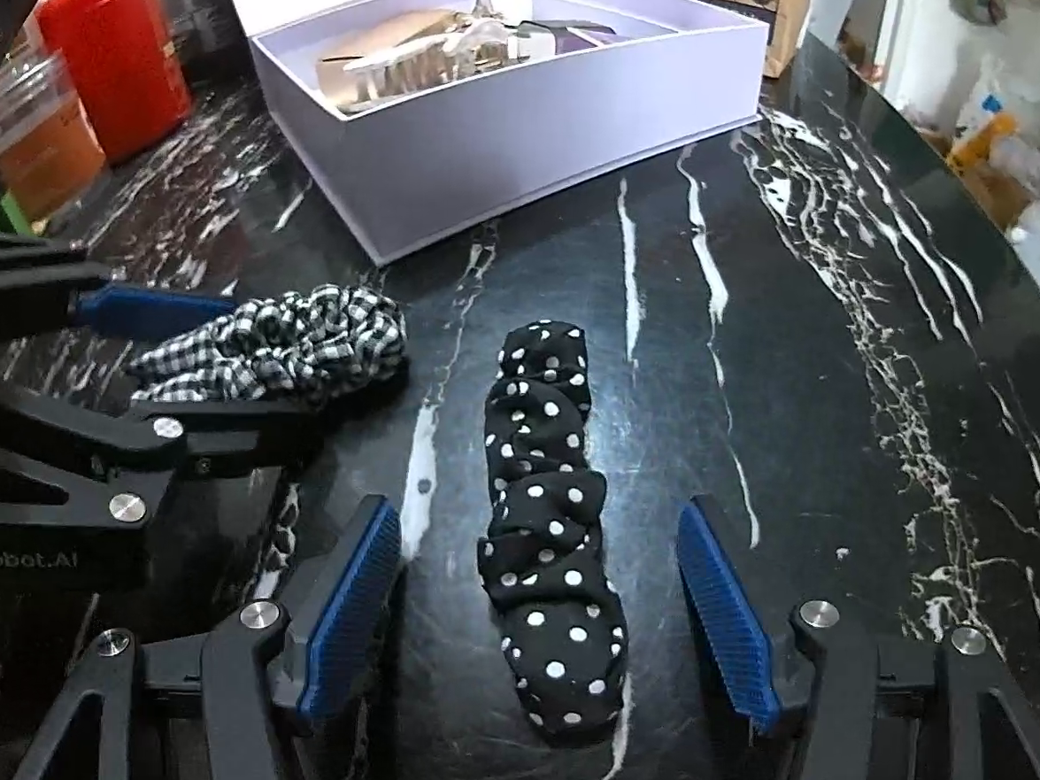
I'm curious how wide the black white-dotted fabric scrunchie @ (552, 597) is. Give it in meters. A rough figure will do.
0.02
